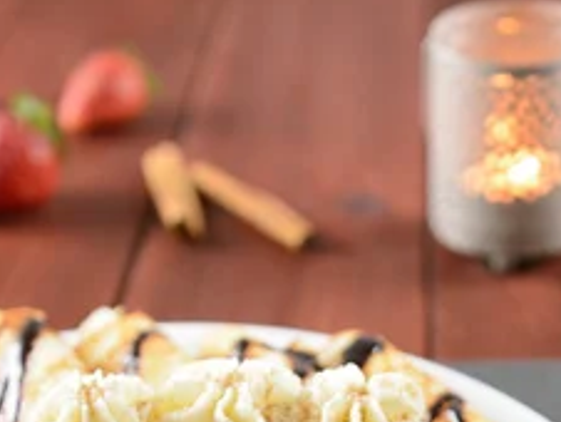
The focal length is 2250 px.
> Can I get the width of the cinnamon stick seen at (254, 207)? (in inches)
It's about 0.4in across.
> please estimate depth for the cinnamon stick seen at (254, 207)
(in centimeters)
It's 68.0cm away.
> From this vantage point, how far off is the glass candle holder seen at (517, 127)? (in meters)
Roughly 0.646m from the viewpoint.
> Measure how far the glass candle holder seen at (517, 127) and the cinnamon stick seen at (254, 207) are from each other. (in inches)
roughly 3.4in
